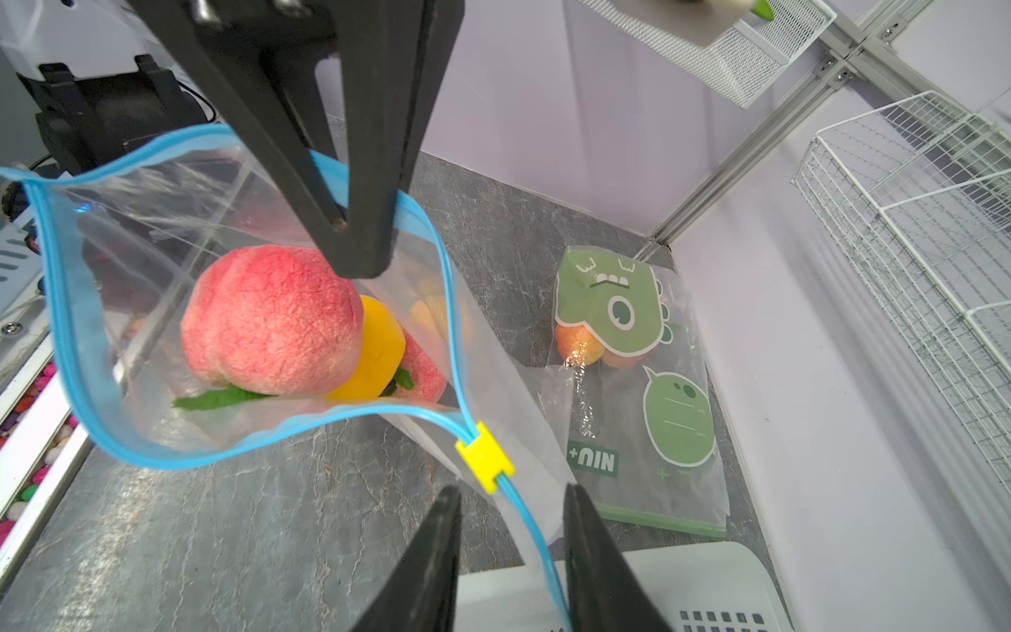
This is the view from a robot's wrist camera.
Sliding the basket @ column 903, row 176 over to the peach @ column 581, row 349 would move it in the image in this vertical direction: down.
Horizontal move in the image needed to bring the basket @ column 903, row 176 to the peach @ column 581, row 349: left.
